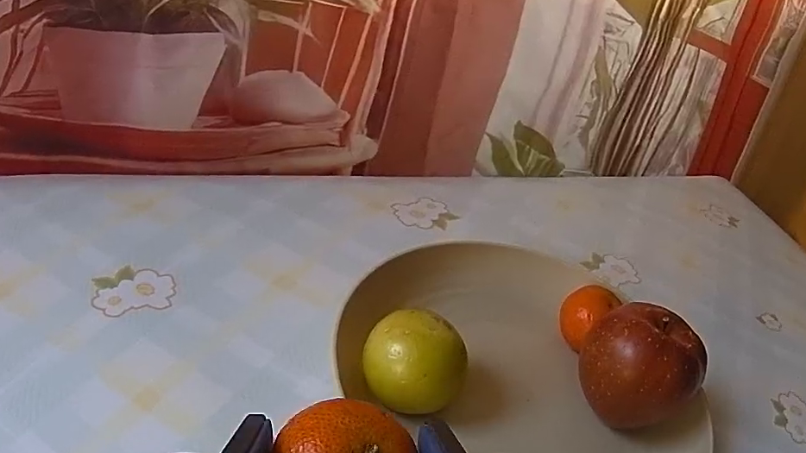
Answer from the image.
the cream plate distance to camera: 12.0 inches
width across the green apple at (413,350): 1.8 inches
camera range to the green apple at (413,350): 10.6 inches
